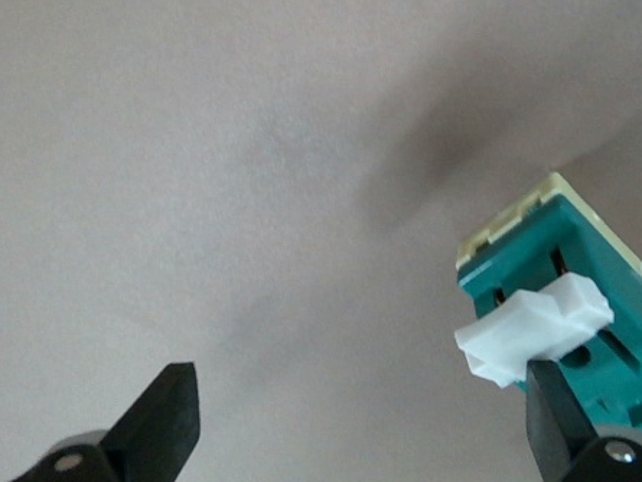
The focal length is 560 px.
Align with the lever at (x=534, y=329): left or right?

Right.

